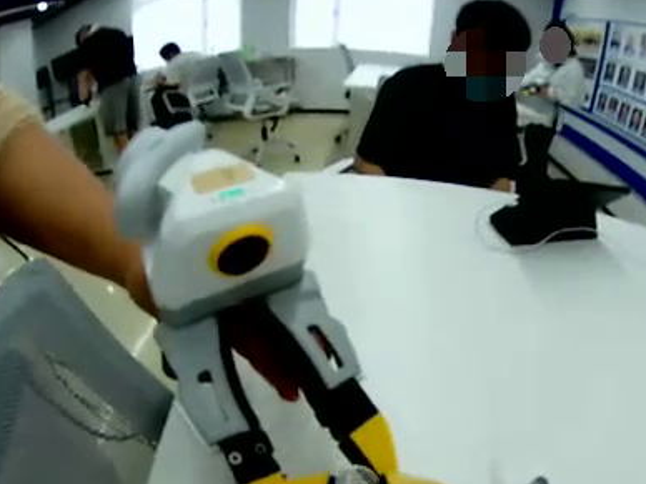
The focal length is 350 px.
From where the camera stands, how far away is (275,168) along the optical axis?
285.6 cm

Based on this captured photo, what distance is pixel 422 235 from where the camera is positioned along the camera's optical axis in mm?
461

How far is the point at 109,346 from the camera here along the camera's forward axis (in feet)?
0.714

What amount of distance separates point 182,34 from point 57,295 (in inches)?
203.18

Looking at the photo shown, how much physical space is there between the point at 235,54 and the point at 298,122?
196.5 centimetres

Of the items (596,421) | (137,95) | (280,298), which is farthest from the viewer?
(137,95)

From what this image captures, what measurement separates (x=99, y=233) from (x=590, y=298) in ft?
1.752

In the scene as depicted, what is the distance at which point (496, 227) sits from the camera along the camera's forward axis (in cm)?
47.6

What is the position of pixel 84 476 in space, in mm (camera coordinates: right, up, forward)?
(-208, -176, 190)

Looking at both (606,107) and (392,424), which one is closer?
(392,424)

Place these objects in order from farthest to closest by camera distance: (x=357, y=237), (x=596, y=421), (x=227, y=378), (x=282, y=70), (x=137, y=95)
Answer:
1. (x=282, y=70)
2. (x=137, y=95)
3. (x=357, y=237)
4. (x=596, y=421)
5. (x=227, y=378)

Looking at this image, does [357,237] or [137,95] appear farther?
[137,95]

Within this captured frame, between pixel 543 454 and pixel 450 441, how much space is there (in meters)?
0.082

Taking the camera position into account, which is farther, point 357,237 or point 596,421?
point 357,237

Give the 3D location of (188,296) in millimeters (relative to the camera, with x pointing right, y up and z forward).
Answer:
(-61, -23, 150)

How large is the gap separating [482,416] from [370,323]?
0.447ft

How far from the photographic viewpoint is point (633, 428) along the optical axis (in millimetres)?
195

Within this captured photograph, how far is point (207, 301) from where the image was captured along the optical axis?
0.160 meters

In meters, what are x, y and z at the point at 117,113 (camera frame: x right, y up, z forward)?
(-1.912, 1.280, 2.714)

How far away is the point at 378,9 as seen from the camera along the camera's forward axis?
3.584m

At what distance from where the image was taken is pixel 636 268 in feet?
1.376

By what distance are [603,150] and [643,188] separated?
0.705 m

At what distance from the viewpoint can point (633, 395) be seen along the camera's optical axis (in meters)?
0.226
